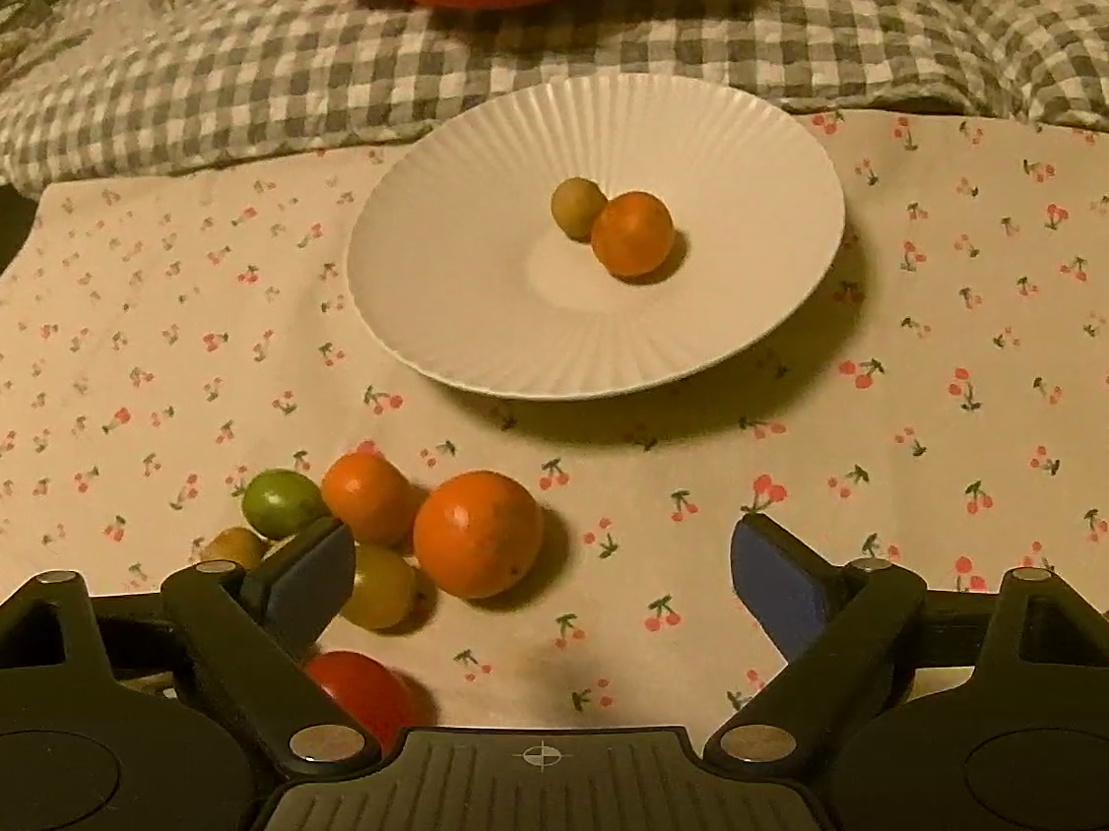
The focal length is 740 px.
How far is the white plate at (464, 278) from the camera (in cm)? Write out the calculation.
Physical span ≈ 21.1 cm
Opposite edges: (347, 276), (842, 197)
Span in the image = √((842 − 347)² + (276 − 197)²) = 501 px
Distance = focal length × physical span / span in the image = 740 × 21.1 / 501 = 31.2 cm
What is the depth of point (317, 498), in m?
0.258
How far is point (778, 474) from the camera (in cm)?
24.9
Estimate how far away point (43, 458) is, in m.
0.326
